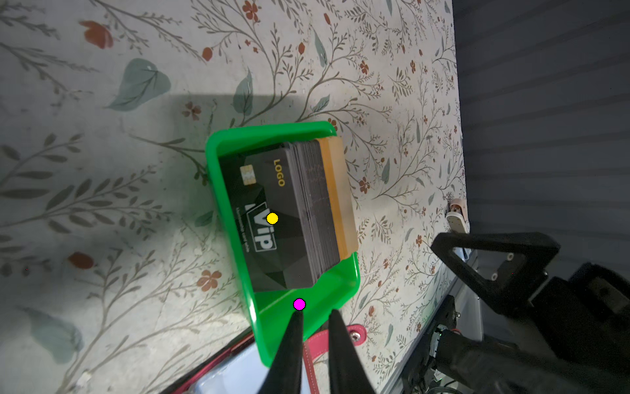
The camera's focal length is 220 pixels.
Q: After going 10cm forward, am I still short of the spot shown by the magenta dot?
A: No
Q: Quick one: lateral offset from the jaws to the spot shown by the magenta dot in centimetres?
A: Left: 1cm
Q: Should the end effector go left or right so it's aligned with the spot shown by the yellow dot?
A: Left
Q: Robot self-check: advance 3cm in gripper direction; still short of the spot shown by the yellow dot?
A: Yes
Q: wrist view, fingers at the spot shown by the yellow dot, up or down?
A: Up
